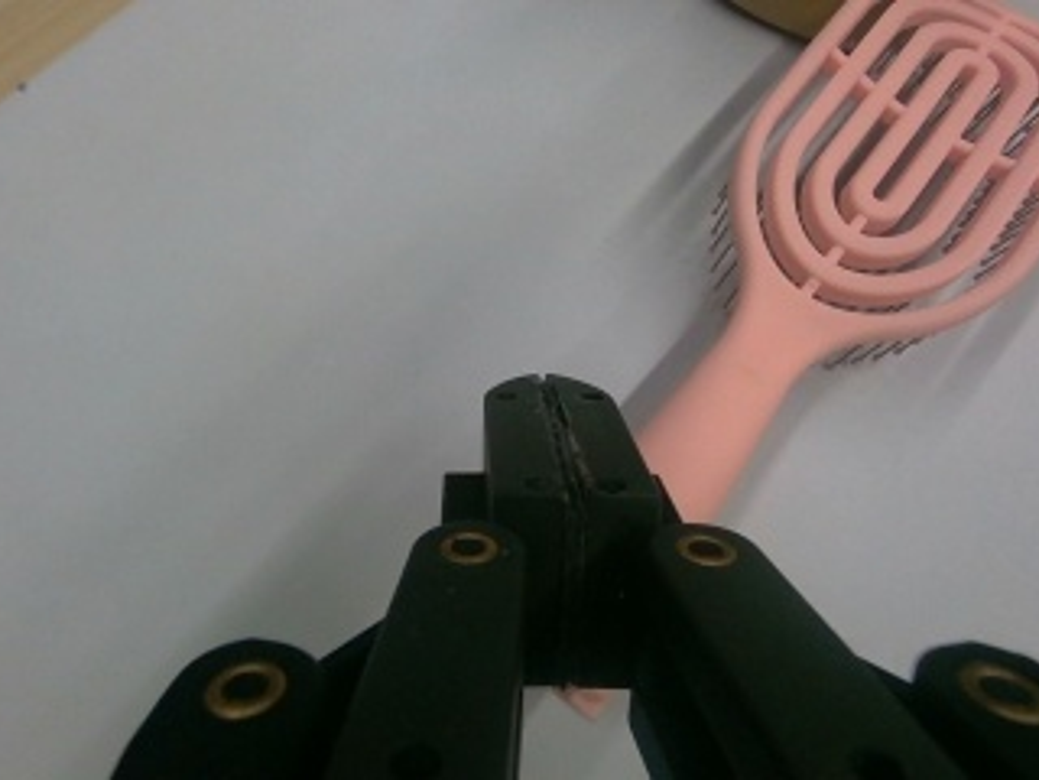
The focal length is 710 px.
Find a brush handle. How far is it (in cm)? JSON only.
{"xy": [696, 440], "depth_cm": 15.2}
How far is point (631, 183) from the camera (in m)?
0.213
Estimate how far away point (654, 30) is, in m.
0.237
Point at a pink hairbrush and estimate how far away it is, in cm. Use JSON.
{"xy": [936, 121], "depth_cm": 17.4}
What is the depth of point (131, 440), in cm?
19.1
